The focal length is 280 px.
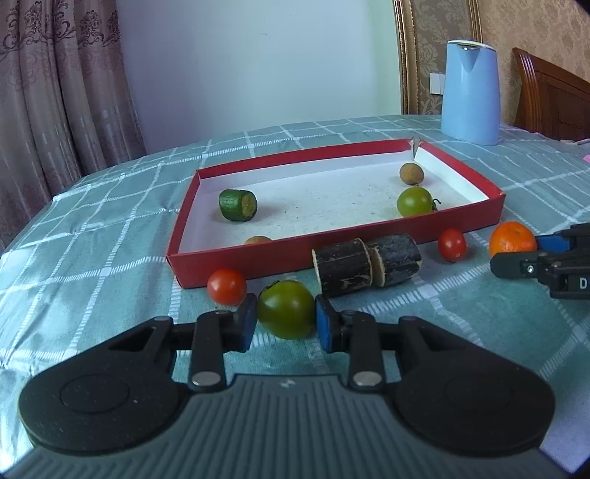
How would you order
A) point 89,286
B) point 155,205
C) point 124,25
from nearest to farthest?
point 89,286 < point 155,205 < point 124,25

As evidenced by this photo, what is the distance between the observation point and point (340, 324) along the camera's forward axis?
4.06 inches

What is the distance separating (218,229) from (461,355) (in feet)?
0.809

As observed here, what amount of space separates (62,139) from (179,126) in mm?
594

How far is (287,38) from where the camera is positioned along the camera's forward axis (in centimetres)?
94.2

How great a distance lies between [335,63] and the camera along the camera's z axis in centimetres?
99.3

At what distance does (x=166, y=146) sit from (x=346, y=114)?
86.7cm

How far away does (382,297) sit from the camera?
0.179 meters

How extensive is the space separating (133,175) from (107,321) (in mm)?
394

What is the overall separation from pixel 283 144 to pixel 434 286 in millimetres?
403

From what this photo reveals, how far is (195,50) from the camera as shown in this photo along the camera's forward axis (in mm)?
968

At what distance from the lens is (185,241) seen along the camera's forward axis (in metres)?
0.239

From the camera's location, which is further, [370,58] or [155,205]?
[370,58]

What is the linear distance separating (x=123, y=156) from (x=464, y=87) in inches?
53.13

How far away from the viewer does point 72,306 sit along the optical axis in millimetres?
193

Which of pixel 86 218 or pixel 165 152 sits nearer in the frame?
pixel 86 218

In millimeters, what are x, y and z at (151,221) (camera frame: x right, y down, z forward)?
(-168, -16, 310)

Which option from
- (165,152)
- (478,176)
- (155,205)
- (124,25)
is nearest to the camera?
(478,176)

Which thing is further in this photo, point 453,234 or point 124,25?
point 124,25

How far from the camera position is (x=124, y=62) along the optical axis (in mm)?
967

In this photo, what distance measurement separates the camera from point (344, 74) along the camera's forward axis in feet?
3.331

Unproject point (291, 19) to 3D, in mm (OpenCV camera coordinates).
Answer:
(14, -896, 893)

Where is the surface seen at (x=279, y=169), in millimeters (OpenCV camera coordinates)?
(-12, -85, 356)
